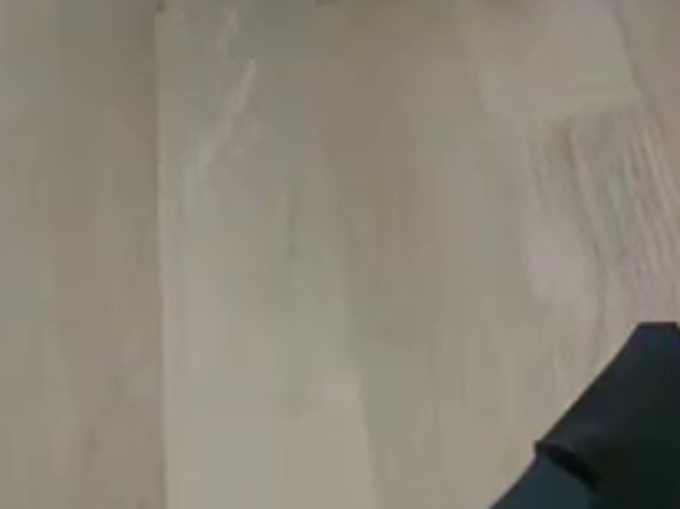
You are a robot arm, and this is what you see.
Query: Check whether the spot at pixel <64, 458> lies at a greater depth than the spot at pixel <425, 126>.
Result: No
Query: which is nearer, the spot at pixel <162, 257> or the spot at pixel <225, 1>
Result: The spot at pixel <162, 257>
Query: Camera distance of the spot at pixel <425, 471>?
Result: Around 25.6 centimetres
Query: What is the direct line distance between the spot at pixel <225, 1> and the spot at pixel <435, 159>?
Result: Around 9.6 centimetres
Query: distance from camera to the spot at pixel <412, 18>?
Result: Around 34.0 centimetres
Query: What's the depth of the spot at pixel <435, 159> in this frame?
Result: Around 30.7 centimetres
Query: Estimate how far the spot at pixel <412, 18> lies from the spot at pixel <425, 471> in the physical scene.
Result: Around 15.2 centimetres
